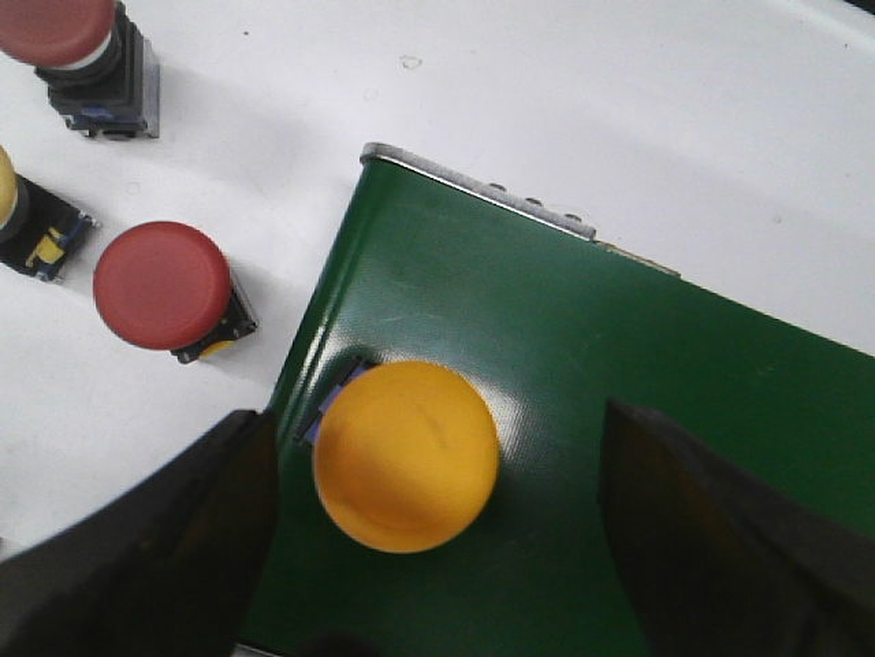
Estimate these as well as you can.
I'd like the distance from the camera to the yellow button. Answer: It's roughly 13.0 cm from the lens.
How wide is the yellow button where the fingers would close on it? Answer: I'd estimate 3.8 cm.
